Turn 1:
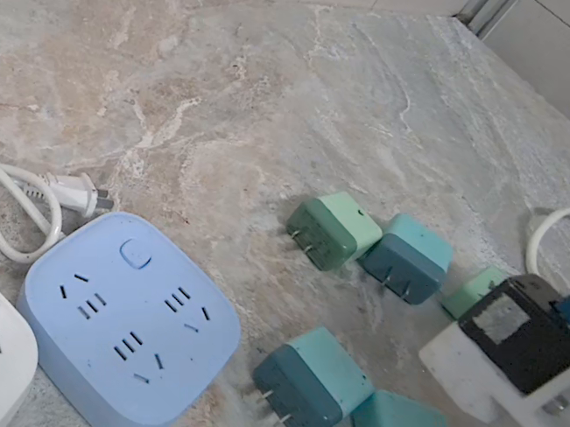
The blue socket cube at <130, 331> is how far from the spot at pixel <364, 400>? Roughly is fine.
The spot at pixel <364, 400> and the blue socket cube at <130, 331> sit about 131 mm from each other.
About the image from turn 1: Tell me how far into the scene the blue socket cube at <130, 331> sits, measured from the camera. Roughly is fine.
Along the camera's viewing axis, the blue socket cube at <130, 331> is 289 mm out.
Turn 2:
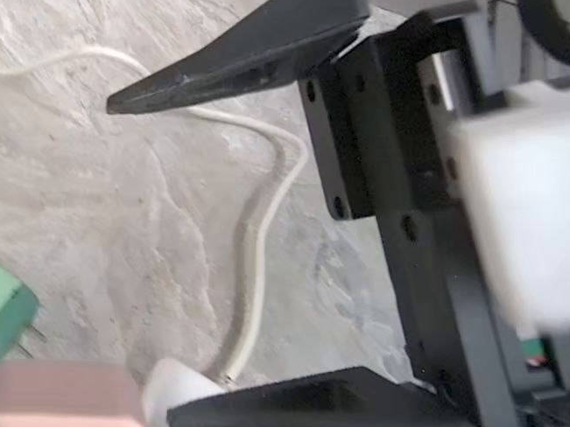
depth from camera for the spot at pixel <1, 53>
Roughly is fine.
The spot at pixel <1, 53> lies at roughly 428 mm from the camera.
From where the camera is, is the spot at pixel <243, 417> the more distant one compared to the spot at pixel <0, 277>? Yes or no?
no
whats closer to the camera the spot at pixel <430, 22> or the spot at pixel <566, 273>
Looking at the spot at pixel <430, 22> and the spot at pixel <566, 273>, what sits nearer the lens is the spot at pixel <566, 273>.
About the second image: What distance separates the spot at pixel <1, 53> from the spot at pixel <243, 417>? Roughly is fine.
The distance separating the spot at pixel <1, 53> and the spot at pixel <243, 417> is roughly 360 mm.
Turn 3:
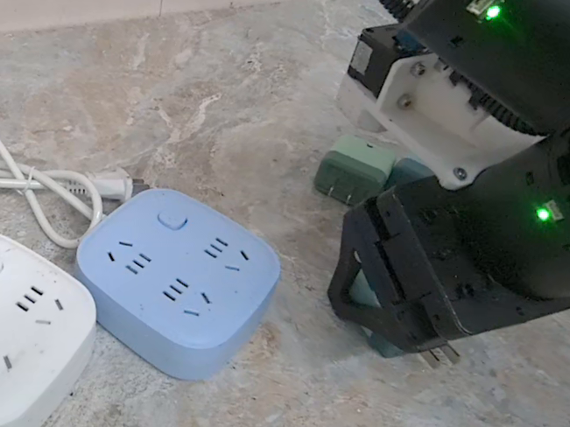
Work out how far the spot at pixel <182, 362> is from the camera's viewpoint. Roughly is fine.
Relative to the camera, the spot at pixel <182, 362> sits at a depth of 311 mm.
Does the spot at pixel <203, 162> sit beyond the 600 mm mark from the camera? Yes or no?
no
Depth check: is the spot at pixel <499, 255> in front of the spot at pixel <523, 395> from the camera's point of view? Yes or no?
yes
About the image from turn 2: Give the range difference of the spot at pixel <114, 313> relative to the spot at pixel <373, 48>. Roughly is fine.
The range offset of the spot at pixel <114, 313> beyond the spot at pixel <373, 48> is 158 mm.
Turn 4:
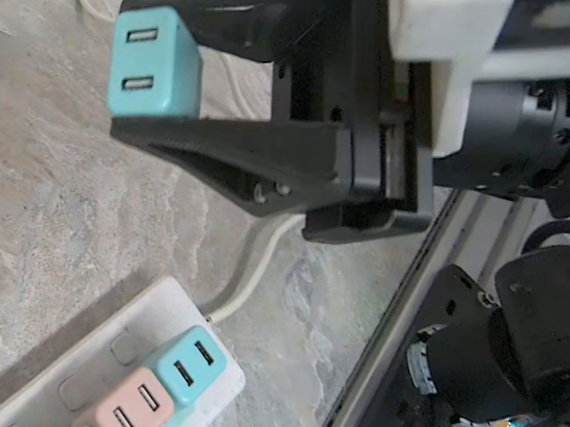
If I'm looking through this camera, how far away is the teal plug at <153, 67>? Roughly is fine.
The teal plug at <153, 67> sits 214 mm from the camera.
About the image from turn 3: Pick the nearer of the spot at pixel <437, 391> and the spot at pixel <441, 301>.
Looking at the spot at pixel <437, 391> and the spot at pixel <441, 301>, what sits nearer the lens is the spot at pixel <441, 301>.
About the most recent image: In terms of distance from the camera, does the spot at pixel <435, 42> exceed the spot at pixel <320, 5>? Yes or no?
no
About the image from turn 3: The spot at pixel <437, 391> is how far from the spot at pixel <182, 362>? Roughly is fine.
Going straight from the spot at pixel <182, 362> to the spot at pixel <437, 391> covers 138 mm.
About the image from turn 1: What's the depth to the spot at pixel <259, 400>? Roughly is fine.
Relative to the camera, the spot at pixel <259, 400> sits at a depth of 345 mm.
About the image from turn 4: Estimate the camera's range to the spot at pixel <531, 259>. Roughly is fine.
The camera sees the spot at pixel <531, 259> at a depth of 427 mm.
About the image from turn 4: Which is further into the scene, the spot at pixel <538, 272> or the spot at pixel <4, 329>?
Of the two, the spot at pixel <538, 272> and the spot at pixel <4, 329>, the farther is the spot at pixel <538, 272>.
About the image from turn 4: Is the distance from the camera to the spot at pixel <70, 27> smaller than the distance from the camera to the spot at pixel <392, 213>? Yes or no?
no
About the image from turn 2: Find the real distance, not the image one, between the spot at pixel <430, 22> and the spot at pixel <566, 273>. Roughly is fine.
Measured in 3D, the distance from the spot at pixel <430, 22> to the spot at pixel <566, 273> is 92 mm.
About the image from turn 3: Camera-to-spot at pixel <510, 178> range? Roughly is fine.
The spot at pixel <510, 178> has a depth from the camera of 296 mm.
